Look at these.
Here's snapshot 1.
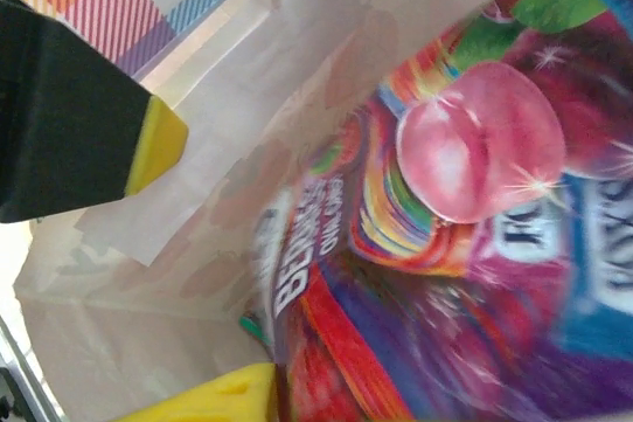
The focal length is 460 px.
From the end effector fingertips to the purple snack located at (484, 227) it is 4.7 centimetres.
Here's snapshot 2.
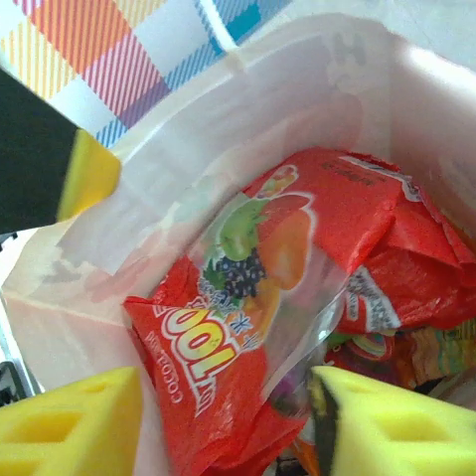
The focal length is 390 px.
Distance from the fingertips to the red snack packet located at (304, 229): 7.9 centimetres.
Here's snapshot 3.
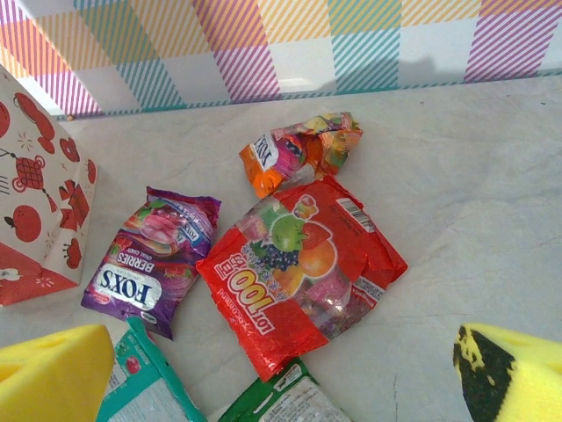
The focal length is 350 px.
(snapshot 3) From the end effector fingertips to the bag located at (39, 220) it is 39.5 centimetres.
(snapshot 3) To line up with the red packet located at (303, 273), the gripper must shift right.
